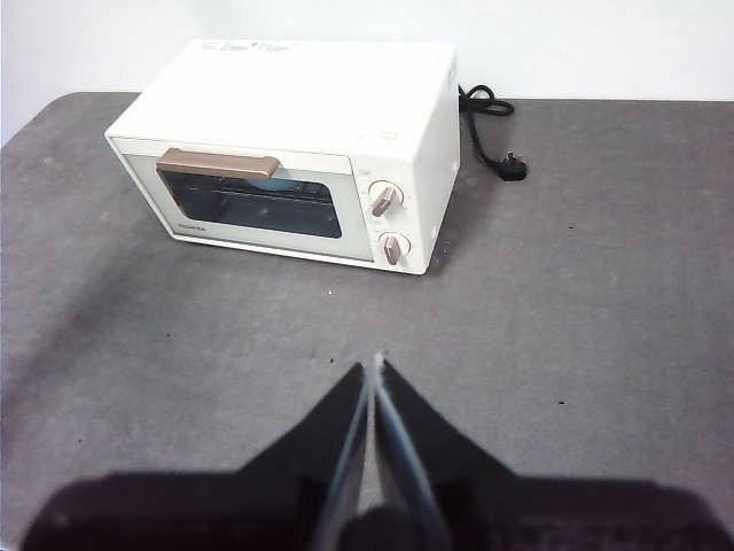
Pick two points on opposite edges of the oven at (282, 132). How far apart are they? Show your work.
Real span ≈ 26.2 cm
Opposite edges: (281, 254), (284, 42)
Apparent span = √((284 − 281)² + (254 − 42)²) = 212 px
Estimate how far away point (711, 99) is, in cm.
77.8
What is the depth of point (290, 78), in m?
0.590
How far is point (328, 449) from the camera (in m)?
0.086
